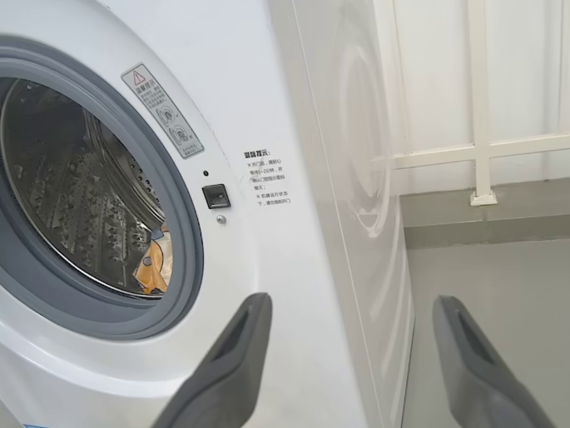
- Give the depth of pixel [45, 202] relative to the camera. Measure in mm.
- 597 mm
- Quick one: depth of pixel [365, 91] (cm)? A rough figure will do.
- 50 cm
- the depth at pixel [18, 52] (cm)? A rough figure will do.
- 36 cm
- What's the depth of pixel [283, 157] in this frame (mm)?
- 311 mm
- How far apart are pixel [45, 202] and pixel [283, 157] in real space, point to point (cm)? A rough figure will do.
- 43 cm
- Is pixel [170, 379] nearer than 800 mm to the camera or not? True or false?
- true
